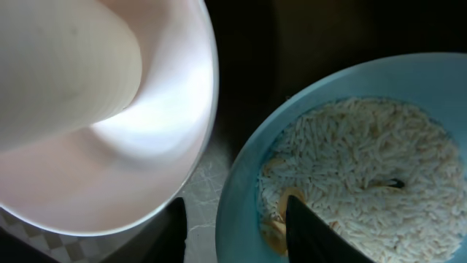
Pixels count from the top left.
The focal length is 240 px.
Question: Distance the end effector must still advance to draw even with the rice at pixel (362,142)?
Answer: approx. 0.022 meters

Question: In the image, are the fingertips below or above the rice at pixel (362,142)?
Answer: below

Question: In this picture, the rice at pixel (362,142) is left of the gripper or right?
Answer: right

